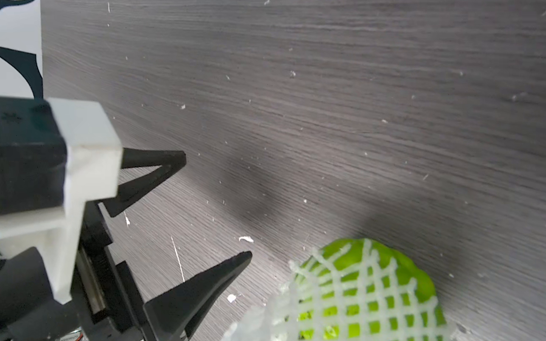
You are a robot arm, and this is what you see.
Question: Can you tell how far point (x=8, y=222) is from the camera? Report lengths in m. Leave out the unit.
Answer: 0.094

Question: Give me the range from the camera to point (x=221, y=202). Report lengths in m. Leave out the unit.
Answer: 0.260

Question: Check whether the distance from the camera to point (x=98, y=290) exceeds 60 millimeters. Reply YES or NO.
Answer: YES

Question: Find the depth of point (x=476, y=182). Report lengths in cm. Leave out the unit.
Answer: 15.6

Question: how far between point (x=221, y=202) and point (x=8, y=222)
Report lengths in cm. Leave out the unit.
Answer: 17.4

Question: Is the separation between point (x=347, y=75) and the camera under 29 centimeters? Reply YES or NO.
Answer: YES

